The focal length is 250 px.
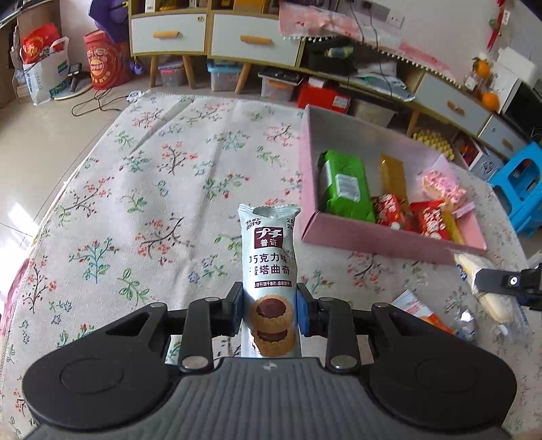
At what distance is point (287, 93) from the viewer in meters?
1.01

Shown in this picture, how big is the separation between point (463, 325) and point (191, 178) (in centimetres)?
35.7

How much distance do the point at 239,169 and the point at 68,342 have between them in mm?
253

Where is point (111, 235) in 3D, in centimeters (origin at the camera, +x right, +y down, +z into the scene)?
(-15.1, 0.5, 20.9)

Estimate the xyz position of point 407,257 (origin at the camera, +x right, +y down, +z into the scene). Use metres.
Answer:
(0.154, 0.030, 0.250)

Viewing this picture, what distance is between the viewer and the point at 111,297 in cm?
17.9

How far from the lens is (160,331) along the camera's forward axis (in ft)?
0.26

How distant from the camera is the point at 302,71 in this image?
0.89 meters

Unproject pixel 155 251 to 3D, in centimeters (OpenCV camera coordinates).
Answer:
(-10.1, 1.9, 20.9)

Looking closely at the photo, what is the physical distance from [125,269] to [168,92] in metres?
1.09

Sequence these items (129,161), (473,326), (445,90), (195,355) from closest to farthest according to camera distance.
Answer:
1. (195,355)
2. (473,326)
3. (129,161)
4. (445,90)

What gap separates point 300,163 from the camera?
0.30 m

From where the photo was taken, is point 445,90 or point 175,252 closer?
point 175,252

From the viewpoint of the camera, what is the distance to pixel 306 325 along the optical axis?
0.10 m

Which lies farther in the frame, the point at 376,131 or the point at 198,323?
the point at 376,131

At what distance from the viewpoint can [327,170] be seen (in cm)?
25.0

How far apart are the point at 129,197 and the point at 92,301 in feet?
0.38

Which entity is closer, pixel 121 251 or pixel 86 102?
pixel 121 251

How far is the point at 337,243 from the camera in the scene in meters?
0.24

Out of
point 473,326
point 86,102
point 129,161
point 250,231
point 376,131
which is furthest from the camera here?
point 86,102

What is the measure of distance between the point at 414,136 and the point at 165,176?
4.105ft

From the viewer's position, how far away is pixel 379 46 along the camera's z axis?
73.5 cm

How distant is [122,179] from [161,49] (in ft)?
3.20
